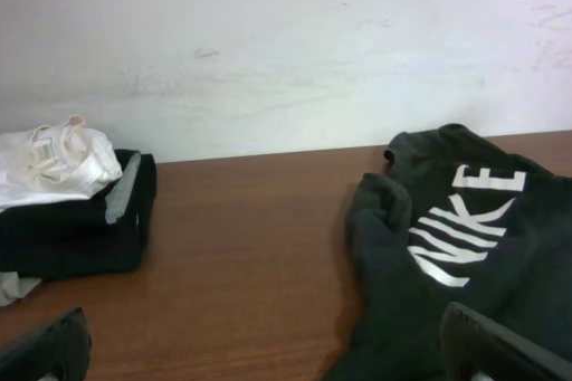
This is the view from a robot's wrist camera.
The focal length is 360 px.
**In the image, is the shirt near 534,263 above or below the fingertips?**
In the image, the shirt near 534,263 is above the fingertips.

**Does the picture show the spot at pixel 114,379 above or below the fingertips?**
The spot at pixel 114,379 appears below the fingertips in the picture.

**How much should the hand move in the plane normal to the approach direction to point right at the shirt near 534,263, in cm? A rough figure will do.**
Move 26 cm to the right and 14 cm down.

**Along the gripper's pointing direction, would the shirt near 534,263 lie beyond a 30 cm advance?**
No

